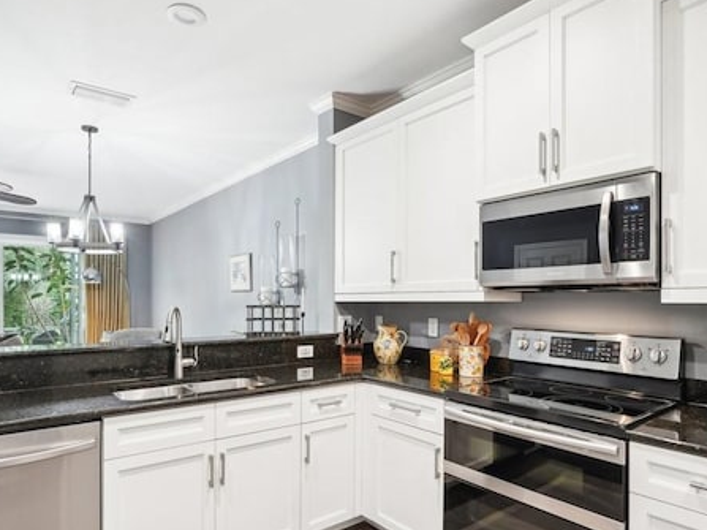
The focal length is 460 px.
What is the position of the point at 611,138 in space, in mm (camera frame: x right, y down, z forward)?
(949, -461, 1750)

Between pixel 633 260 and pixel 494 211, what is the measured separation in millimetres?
632

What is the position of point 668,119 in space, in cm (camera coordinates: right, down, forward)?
(110, -50, 167)

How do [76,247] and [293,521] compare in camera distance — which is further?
[76,247]

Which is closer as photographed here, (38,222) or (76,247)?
(76,247)

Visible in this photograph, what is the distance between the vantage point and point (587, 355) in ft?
6.79

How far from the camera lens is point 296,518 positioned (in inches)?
86.4

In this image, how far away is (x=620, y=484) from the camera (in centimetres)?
144

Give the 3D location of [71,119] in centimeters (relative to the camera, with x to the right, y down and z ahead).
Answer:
(-214, -110, 353)

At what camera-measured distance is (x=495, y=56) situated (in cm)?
212

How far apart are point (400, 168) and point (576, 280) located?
1223 mm

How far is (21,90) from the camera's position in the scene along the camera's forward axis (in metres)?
3.02

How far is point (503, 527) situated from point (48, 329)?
703cm

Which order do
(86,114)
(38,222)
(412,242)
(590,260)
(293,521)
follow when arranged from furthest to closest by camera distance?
(38,222) → (86,114) → (412,242) → (293,521) → (590,260)

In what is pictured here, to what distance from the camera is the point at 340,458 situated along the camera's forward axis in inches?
92.8

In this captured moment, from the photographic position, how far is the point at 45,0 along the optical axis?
83.8 inches

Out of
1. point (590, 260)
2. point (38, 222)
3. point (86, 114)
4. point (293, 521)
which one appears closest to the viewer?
point (590, 260)

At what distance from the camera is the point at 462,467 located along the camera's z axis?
75.7 inches

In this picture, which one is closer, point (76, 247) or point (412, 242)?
point (412, 242)

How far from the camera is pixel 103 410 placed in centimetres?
170

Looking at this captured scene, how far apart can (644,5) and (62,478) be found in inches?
104

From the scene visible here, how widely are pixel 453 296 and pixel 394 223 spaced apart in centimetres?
59

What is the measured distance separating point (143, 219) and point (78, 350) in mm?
5963
